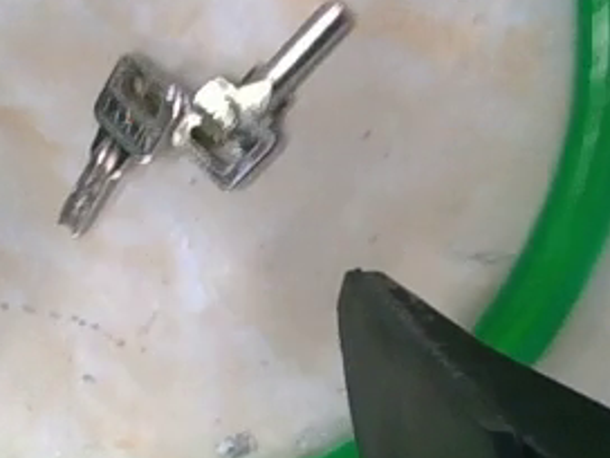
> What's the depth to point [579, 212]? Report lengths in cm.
About 16.8 cm.
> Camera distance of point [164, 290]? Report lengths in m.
About 0.200 m.
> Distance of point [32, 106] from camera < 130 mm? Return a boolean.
False
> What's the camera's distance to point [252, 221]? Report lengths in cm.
About 19.2 cm.
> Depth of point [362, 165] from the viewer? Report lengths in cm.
About 18.3 cm.
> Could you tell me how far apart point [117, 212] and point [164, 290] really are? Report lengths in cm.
About 1.9 cm.
